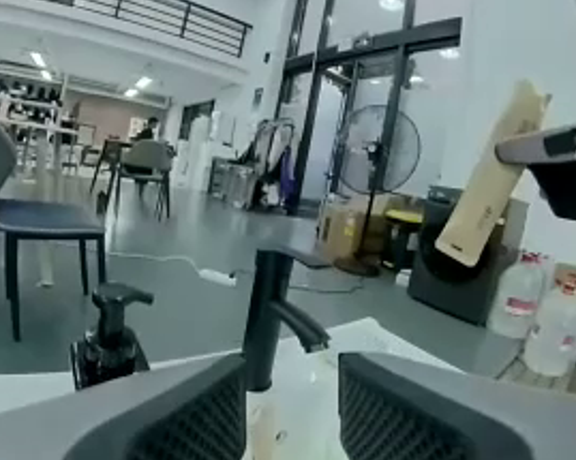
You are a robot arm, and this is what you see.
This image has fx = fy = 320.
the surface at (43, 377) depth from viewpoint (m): 0.28
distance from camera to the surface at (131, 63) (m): 5.20
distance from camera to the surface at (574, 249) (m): 1.93
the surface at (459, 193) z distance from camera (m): 1.98
